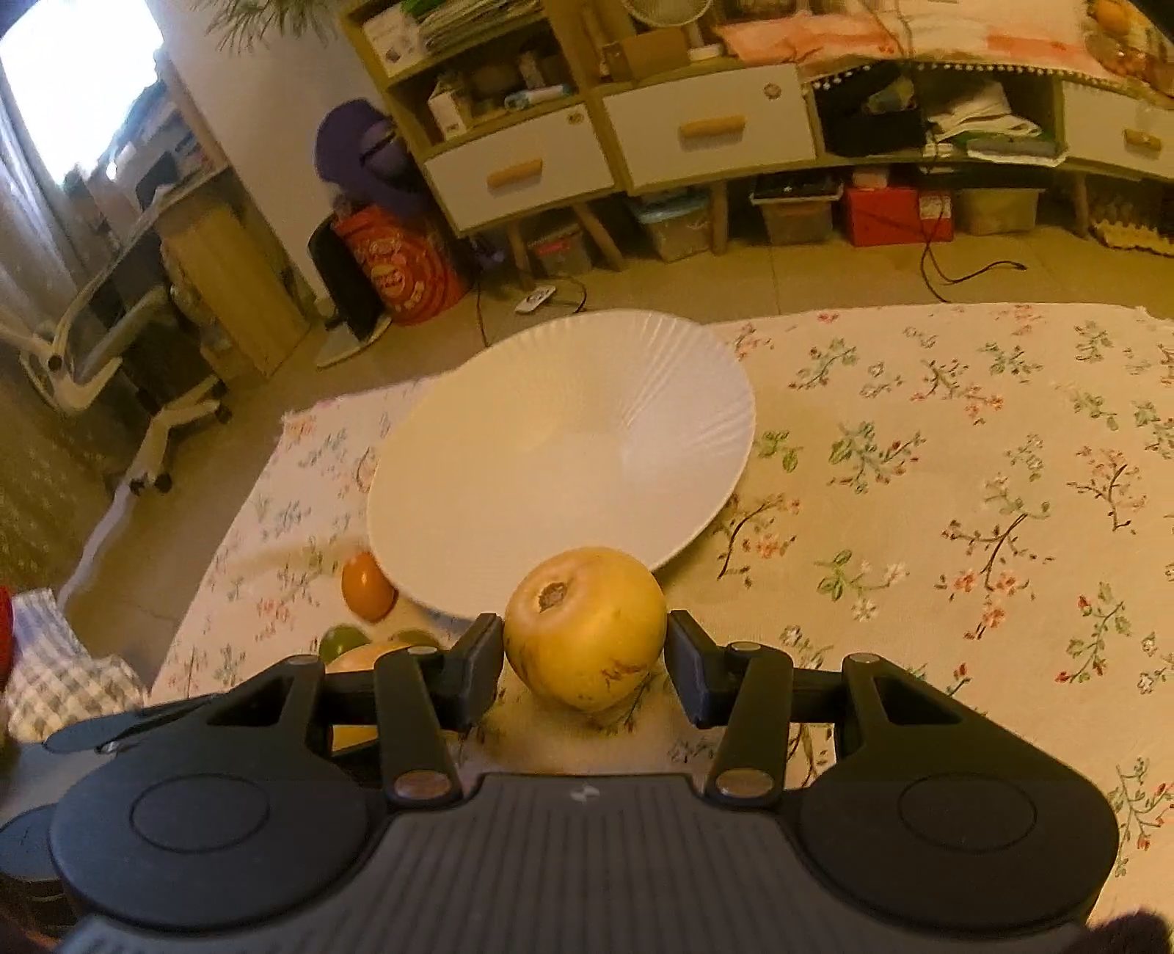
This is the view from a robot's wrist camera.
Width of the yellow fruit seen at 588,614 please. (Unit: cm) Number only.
4.4
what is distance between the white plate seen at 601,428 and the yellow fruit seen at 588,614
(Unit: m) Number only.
0.190
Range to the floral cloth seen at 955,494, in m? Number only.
0.207
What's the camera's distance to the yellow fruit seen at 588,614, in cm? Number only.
13.6
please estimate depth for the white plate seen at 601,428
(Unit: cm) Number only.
31.2
